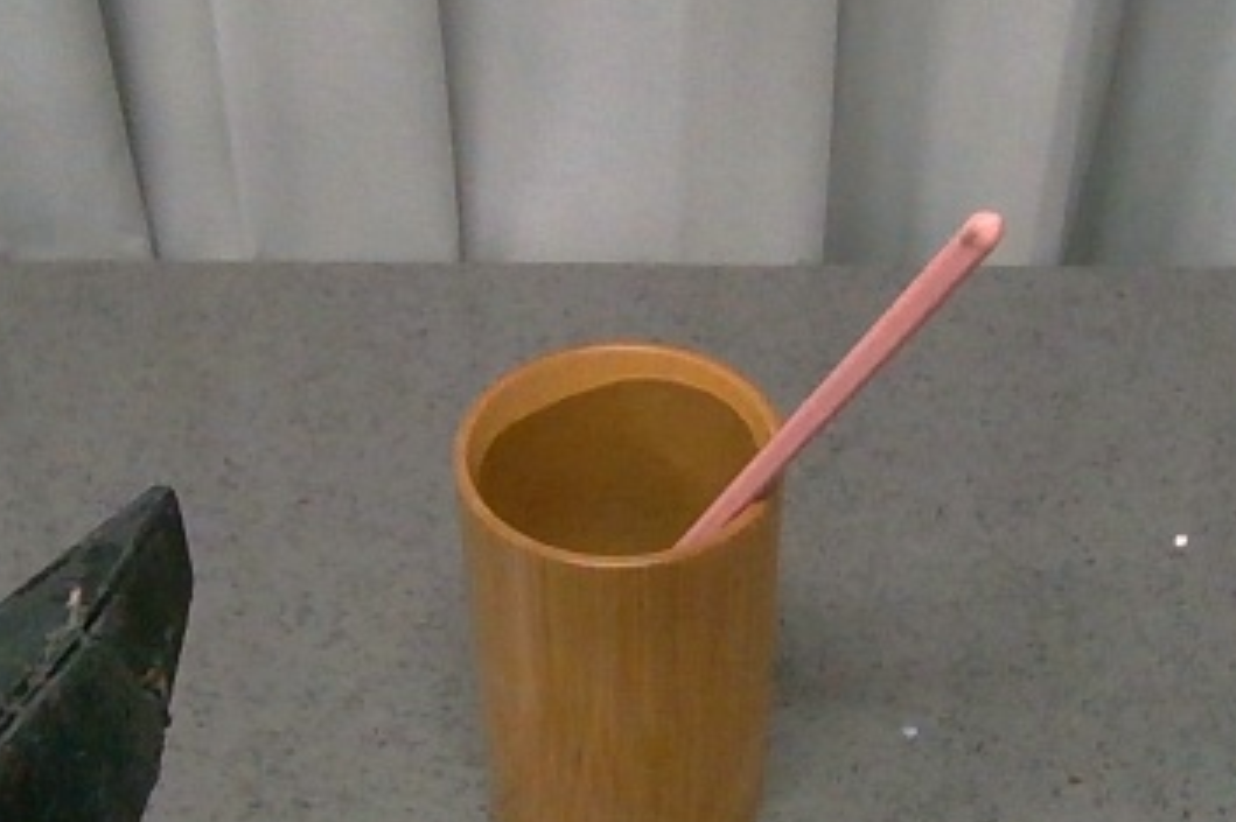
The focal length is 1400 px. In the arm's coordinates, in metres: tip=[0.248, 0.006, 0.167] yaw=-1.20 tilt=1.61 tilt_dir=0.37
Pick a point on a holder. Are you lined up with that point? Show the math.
Holder: at (618, 687)
Spot straight below the gripper: below the picture
Offset right in the picture ≈ -0.013 m
Offset up in the picture ≈ 0.164 m
Picture right, in the arm's axes = (cos(yaw), sin(yaw)) = (cos(-1.20), sin(-1.20)) = (0.362, -0.932)
Picture up, in the arm's axes = (-sin(yaw), cos(yaw)) = (0.932, 0.362)
Move = offset right · picture right + offset up · picture up = -0.013 · (0.362, -0.932) + 0.164 · (0.932, 0.362) = (0.148, 0.071) m
Target = tip + move = (0.248, 0.006) + (0.148, 0.071) = (0.396, 0.077) m
Distance to move = √(0.148² + 0.071²) = 0.164 m
Lined up (within 0.02 m)? 0.164 ≥ 0.02, so no
